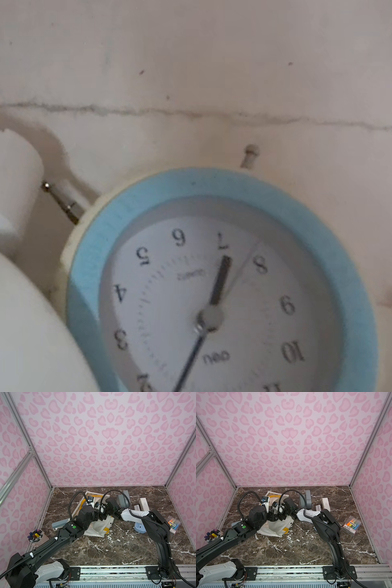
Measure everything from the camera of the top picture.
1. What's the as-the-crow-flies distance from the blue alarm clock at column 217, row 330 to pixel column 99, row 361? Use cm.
~3.3 centimetres
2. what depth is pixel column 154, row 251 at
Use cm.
~14.4 centimetres
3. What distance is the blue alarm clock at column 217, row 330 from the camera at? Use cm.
~14.3 centimetres
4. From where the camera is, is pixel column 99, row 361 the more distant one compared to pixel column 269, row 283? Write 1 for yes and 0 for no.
0
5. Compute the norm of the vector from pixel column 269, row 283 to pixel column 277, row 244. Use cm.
~1.0 centimetres
